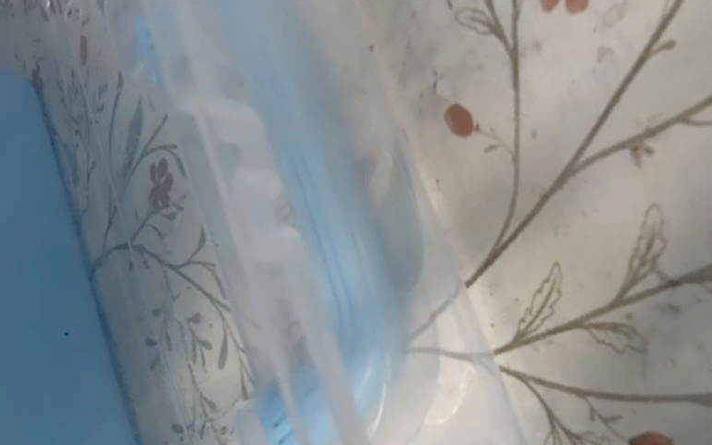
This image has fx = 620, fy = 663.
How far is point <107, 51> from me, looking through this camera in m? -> 0.247 m.
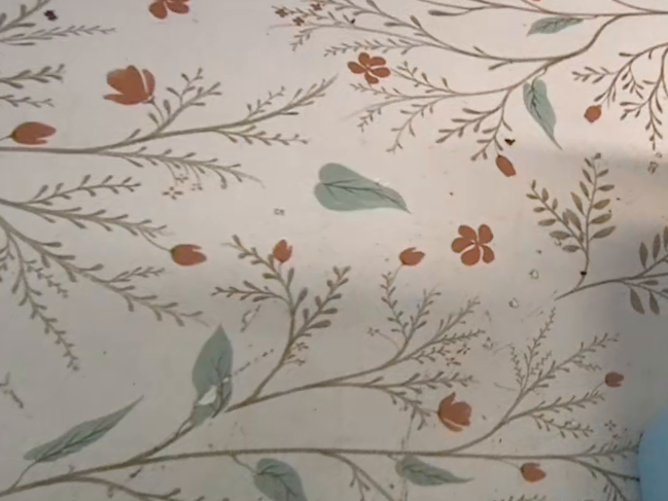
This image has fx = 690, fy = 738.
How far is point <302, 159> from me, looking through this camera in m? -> 0.271 m.
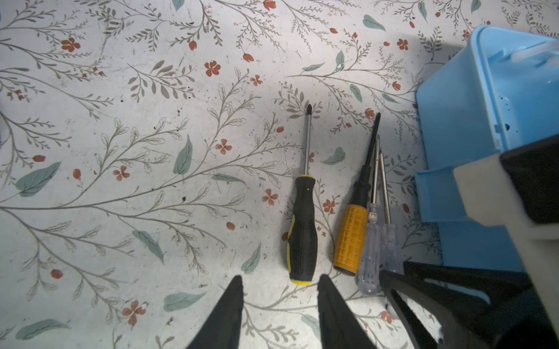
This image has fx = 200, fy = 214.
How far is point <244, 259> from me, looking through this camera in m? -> 0.169 m.
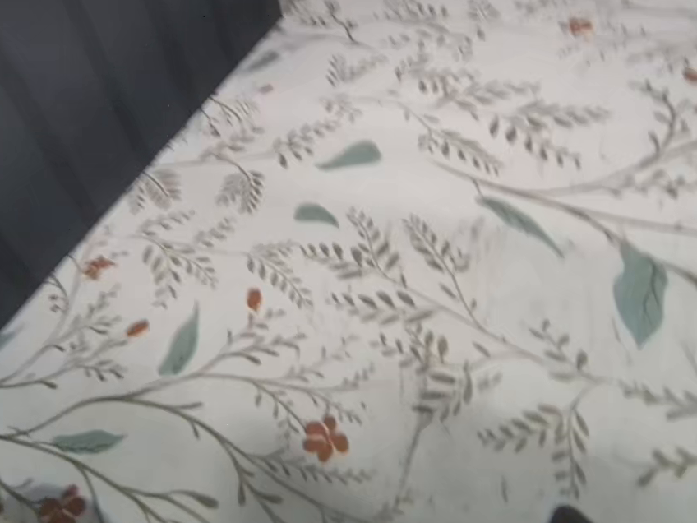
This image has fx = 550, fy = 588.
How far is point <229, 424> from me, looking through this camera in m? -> 0.191 m.
